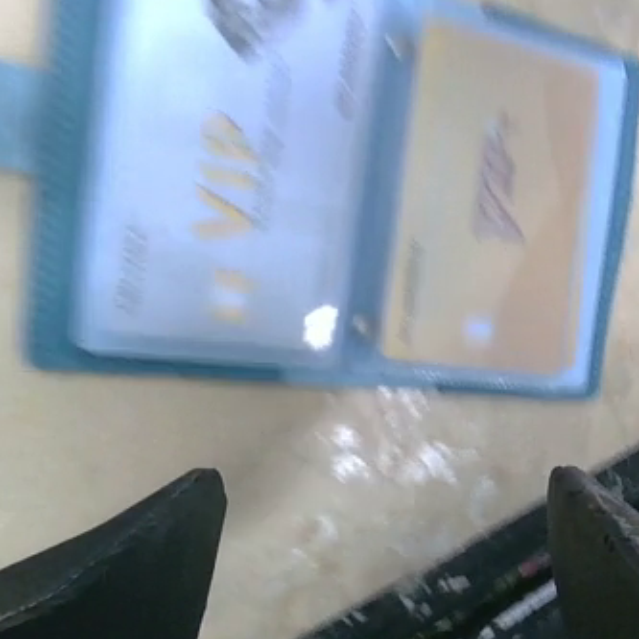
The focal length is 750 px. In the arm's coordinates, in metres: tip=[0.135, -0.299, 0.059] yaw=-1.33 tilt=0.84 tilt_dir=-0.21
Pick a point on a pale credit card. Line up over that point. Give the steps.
Pale credit card: at (242, 56)
Where the gripper would land: (305, 442)
Gap right in the image ≈ -0.017 m
Gap up in the image ≈ 0.091 m
Image right, in the arm's axes = (cos(yaw), sin(yaw)) = (cos(-1.33), sin(-1.33)) = (0.238, -0.971)
Image up, in the arm's axes = (-sin(yaw), cos(yaw)) = (0.971, 0.238)
Move = gap right * image right + gap up * image up = -0.017 * (0.238, -0.971) + 0.091 * (0.971, 0.238) = (0.084, 0.038) m
New position = tip + move = (0.135, -0.299) + (0.084, 0.038) = (0.219, -0.261) m
Distance to move = sqrt(0.084^2 + 0.038^2) = 0.092 m
Lined up before moving (within 0.02 m)? 0.092 >= 0.02, so no
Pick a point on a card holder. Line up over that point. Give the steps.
Card holder: at (319, 167)
Where the gripper would land: (305, 442)
Gap right in the image ≈ 0.001 m
Gap up in the image ≈ 0.068 m
Image right, in the arm's axes = (cos(yaw), sin(yaw)) = (cos(-1.33), sin(-1.33)) = (0.238, -0.971)
Image up, in the arm's axes = (-sin(yaw), cos(yaw)) = (0.971, 0.238)
Move = gap right * image right + gap up * image up = 0.001 * (0.238, -0.971) + 0.068 * (0.971, 0.238) = (0.066, 0.015) m
New position = tip + move = (0.135, -0.299) + (0.066, 0.015) = (0.201, -0.284) m
Distance to move = sqrt(0.066^2 + 0.015^2) = 0.068 m
Lined up before moving (within 0.02 m)? 0.068 >= 0.02, so no
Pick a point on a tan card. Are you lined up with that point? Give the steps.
Tan card: at (484, 283)
Where the gripper would land: (305, 442)
Gap right in the image ≈ 0.050 m
Gap up in the image ≈ 0.041 m
Image right, in the arm's axes = (cos(yaw), sin(yaw)) = (cos(-1.33), sin(-1.33)) = (0.238, -0.971)
Image up, in the arm's axes = (-sin(yaw), cos(yaw)) = (0.971, 0.238)
Move = gap right * image right + gap up * image up = 0.050 * (0.238, -0.971) + 0.041 * (0.971, 0.238) = (0.052, -0.039) m
New position = tip + move = (0.135, -0.299) + (0.052, -0.039) = (0.187, -0.338) m
Distance to move = sqrt(0.052^2 + (-0.039)^2) = 0.065 m
Lined up (within 0.02 m)? 0.065 >= 0.02, so no
